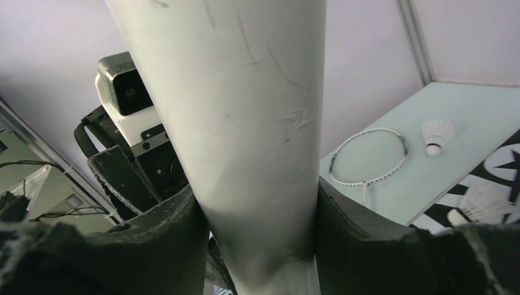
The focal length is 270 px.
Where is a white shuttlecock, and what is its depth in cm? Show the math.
Position in the image: (438, 128)
Edges: (425, 140), (453, 133)
Apparent size = sqrt((453 - 425)**2 + (140 - 133)**2) = 29 px
Physical size ~ 6.0 cm
Depth = focal length * physical size / apparent size = 270 * 6.0 / 29 = 55.9 cm
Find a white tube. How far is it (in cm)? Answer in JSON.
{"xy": [226, 53], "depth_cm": 5.7}
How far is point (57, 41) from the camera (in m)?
0.572
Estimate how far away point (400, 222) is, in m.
0.481
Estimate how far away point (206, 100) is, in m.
0.064
